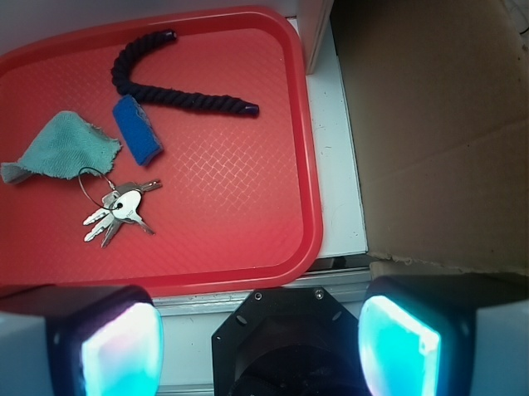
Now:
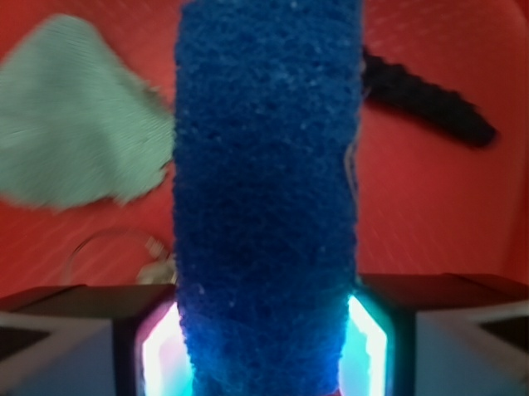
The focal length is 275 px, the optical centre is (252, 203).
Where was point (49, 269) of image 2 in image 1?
[62, 232]
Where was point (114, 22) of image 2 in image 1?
[84, 104]
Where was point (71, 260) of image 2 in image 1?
[73, 224]
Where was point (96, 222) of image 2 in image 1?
[85, 200]
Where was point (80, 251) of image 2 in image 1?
[78, 218]
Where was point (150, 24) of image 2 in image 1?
[100, 101]
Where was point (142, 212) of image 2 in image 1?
[107, 189]
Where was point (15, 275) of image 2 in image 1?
[43, 241]
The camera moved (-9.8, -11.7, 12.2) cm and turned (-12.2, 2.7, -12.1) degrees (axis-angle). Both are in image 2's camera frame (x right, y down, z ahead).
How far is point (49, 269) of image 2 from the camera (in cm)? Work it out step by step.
Same point in image 1: (62, 232)
Lens distortion: too large to triangulate
Depth by eye: about 16.1 cm
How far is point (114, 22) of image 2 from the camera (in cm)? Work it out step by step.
Same point in image 1: (84, 104)
Lens distortion: too large to triangulate
Depth by eye: about 13.8 cm
